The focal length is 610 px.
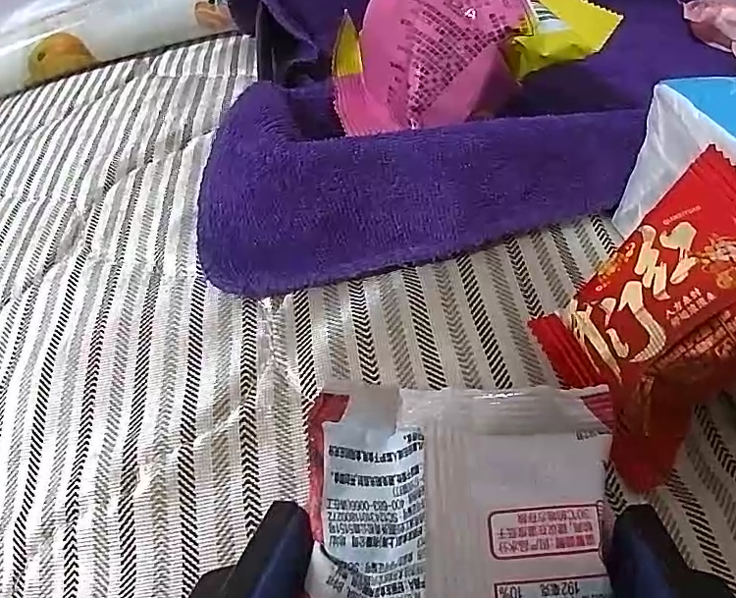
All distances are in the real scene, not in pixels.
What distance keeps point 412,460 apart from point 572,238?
98 millimetres

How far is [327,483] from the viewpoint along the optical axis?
11.1cm

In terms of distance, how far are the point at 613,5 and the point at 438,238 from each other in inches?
9.76

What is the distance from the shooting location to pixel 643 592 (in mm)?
83

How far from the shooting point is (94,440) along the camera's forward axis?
143mm

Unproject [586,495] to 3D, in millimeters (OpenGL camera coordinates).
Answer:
(40, -36, -103)

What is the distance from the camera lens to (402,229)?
16.4 cm

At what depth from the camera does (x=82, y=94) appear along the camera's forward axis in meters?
0.300

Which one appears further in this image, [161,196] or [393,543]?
[161,196]

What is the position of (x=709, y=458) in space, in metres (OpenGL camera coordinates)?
(0.079, -0.036, -0.120)

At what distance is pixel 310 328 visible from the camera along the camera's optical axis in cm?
16.2

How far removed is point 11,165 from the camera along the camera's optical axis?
0.257m

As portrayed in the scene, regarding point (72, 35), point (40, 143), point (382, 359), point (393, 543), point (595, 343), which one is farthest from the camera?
point (72, 35)

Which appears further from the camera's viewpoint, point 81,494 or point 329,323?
point 329,323

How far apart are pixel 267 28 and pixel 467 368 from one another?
0.186 meters

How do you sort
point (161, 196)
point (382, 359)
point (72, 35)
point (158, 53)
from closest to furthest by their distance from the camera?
point (382, 359) < point (161, 196) < point (72, 35) < point (158, 53)

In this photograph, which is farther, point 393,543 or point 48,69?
point 48,69

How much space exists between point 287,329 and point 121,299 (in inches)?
2.31

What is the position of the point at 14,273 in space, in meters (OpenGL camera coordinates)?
(-0.132, 0.013, -0.197)

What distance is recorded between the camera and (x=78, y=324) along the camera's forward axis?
173 mm

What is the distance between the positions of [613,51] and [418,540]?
10.39 inches

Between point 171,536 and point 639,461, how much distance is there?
0.350 feet

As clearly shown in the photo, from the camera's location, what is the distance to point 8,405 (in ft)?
0.502
